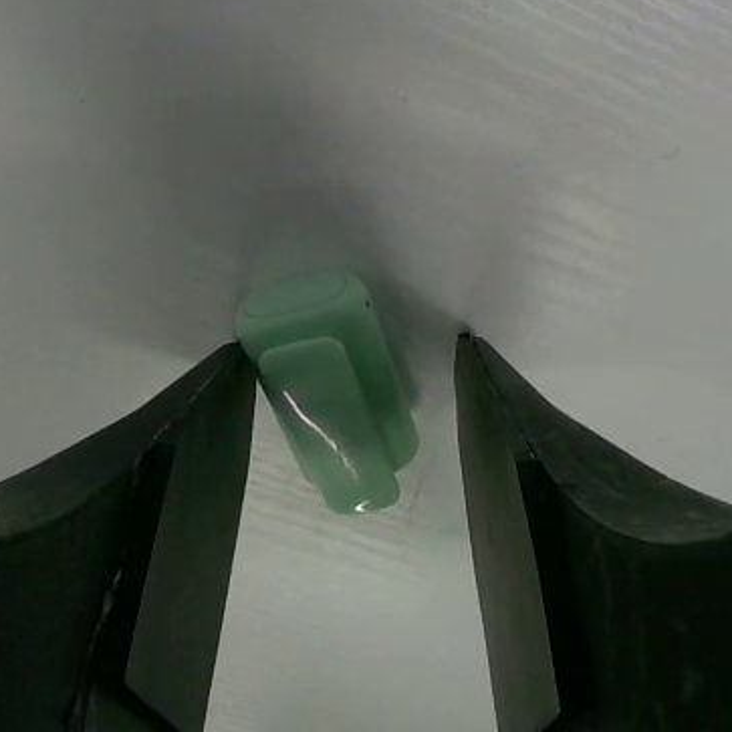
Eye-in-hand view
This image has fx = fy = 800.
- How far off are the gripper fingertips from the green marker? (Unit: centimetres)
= 2.3
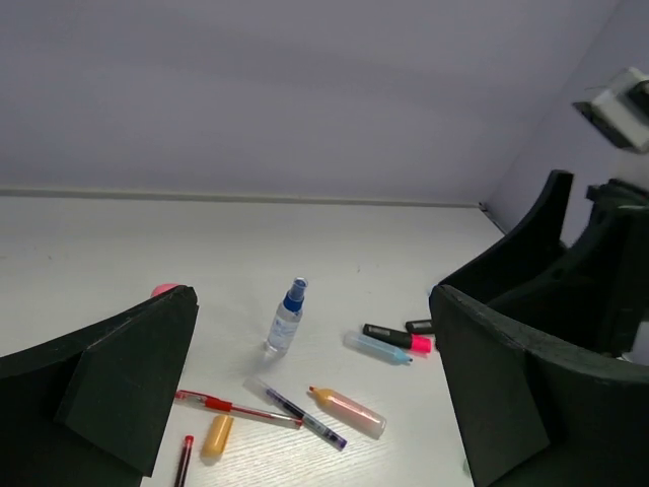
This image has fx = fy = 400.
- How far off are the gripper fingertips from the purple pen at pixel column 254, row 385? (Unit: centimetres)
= 37.2
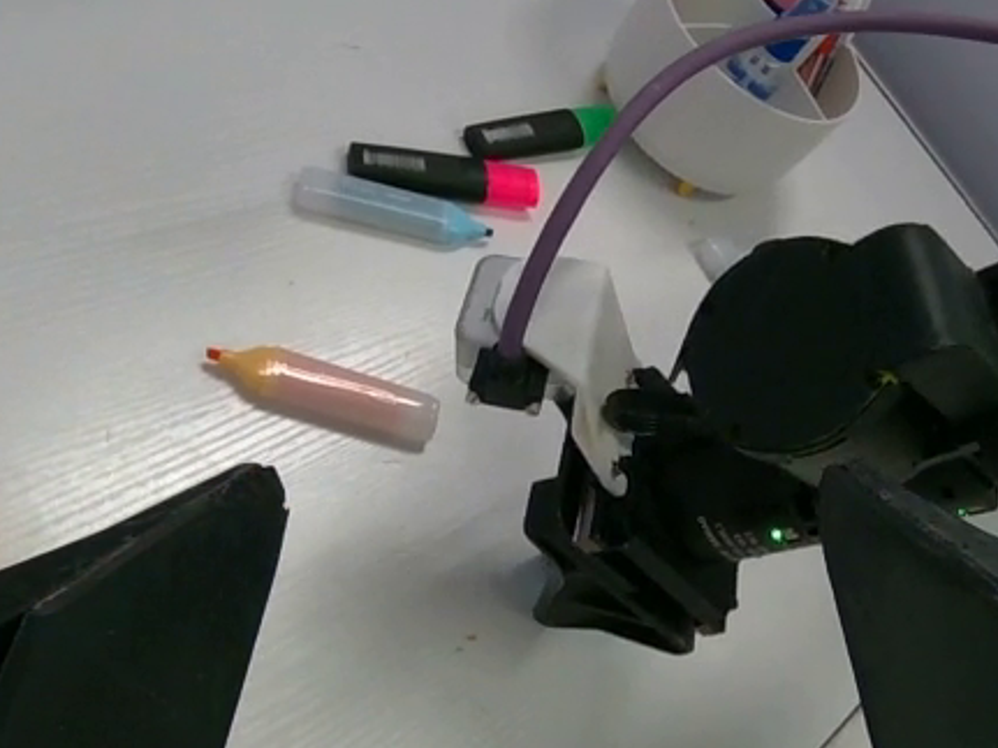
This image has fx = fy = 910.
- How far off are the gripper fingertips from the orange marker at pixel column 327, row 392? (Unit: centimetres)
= 26.8
